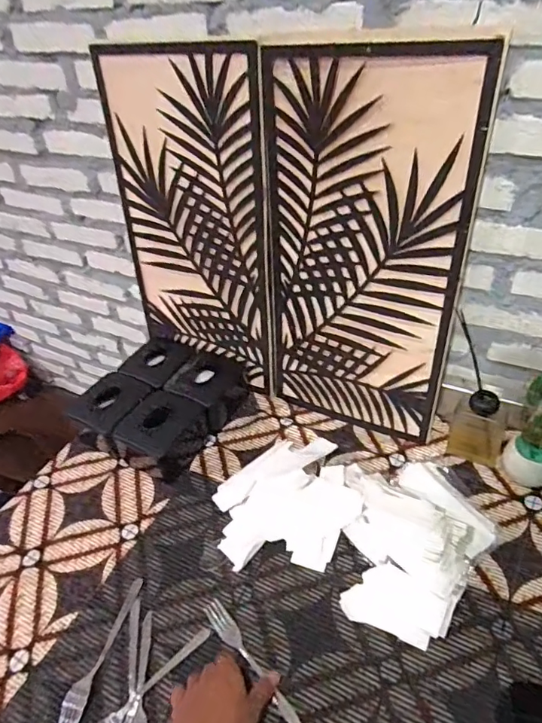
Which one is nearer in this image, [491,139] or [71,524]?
[491,139]

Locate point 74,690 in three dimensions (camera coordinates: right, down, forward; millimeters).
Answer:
(-244, 408, 607)

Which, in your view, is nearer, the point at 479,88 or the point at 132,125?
the point at 479,88

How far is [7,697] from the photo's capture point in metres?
0.617

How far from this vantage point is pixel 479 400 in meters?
0.769

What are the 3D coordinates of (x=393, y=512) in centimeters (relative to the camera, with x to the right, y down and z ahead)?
(18.0, 22.2, 72.1)

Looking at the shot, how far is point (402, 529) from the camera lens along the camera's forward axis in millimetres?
698

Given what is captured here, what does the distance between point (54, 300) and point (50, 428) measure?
420 millimetres

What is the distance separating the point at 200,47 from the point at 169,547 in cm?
74.3

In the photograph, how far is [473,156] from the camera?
602 millimetres

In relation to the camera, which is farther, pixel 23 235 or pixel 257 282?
pixel 23 235

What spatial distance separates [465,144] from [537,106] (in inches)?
3.27

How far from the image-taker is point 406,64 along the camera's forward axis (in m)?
0.582

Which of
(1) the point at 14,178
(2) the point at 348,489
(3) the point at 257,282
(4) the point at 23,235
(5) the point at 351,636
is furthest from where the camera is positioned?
(4) the point at 23,235

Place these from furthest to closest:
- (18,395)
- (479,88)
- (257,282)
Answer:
(18,395)
(257,282)
(479,88)

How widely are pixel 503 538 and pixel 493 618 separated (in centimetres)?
12.3

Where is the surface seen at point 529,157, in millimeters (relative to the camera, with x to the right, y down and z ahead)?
(320, -252, 605)

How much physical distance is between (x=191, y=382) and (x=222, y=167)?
1.327ft

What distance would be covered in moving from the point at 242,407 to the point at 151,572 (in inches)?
13.78

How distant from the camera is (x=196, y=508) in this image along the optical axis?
0.815 meters

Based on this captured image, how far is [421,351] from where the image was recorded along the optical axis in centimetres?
78.7

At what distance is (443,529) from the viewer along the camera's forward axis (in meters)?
0.673

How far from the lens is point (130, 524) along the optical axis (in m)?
0.803
